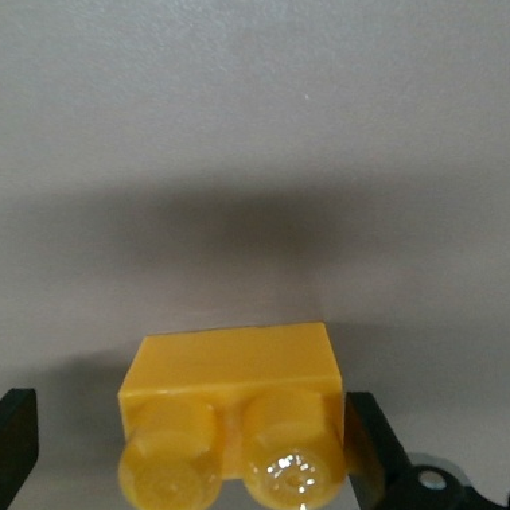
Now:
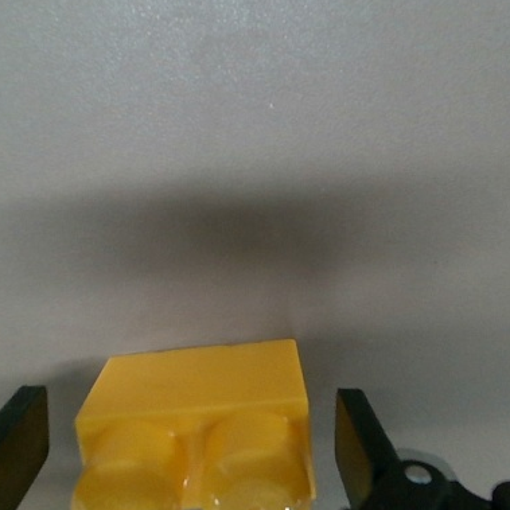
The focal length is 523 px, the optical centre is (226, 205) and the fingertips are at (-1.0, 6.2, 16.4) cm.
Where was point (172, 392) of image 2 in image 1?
[210, 368]
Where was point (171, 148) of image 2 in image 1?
[210, 136]
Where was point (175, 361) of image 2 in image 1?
[210, 340]
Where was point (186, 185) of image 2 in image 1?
[223, 172]
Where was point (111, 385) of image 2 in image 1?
[149, 361]
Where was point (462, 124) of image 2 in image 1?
[490, 117]
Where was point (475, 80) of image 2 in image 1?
[505, 74]
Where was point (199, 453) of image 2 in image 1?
[238, 425]
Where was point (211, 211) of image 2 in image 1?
[249, 198]
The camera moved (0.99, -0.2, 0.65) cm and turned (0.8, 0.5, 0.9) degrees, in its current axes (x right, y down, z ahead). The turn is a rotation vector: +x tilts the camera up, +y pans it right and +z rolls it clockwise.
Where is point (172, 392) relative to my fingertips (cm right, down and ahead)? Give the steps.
Match in image 1: (210, 368)
Lens distortion: small
Corrected for the turn = (210, 368) rotated by (-0.8, -0.5, -0.9) degrees = (208, 376)
Shift in x = 208 - 172 = 36 px
Pixels from centre = 208 - 226 = -18 px
Depth = (focal length * move right - pixels from centre * move ahead) / shift = (523 * 0.99 - (-18) * 0.65) / 36 = (517.77 - (-11.7)) / 36 = 529.47 / 36 = 14.7 cm
Right of the camera = (x - centre x) * depth / focal length = (172 - 226) * 14.7 / 523 = -1.5 cm
Down from the camera = (y - centre y) * depth / focal length = (392 - 205) * 14.7 / 523 = 5.3 cm
From the fingertips = (right, down, depth) - fingertips = (-1.5, 5.3, 14.7) - (-1.0, 6.2, 16.4) = (-0.5, -0.9, -1.7) cm
If I closed now, would that point be between the fingertips? maybe
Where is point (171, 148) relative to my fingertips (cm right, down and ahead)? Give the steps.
Match in image 1: (210, 136)
Lens distortion: small
Corrected for the turn = (210, 136) rotated by (-0.8, -0.5, -0.9) degrees = (204, 144)
Shift in x = 204 - 171 = 33 px
Pixels from centre = 204 - 226 = -22 px
Depth = (focal length * move right - pixels from centre * move ahead) / shift = (523 * 0.99 - (-22) * 0.65) / 33 = (517.77 - (-14.3)) / 33 = 532.07 / 33 = 16.1 cm
Right of the camera = (x - centre x) * depth / focal length = (171 - 226) * 16.1 / 523 = -1.7 cm
Down from the camera = (y - centre y) * depth / focal length = (148 - 205) * 16.1 / 523 = -1.8 cm
From the fingertips = (right, down, depth) - fingertips = (-1.7, -1.8, 16.1) - (-1.0, 6.2, 16.4) = (-0.7, -8.0, -0.3) cm
If I closed now, would that point be between the fingertips? no
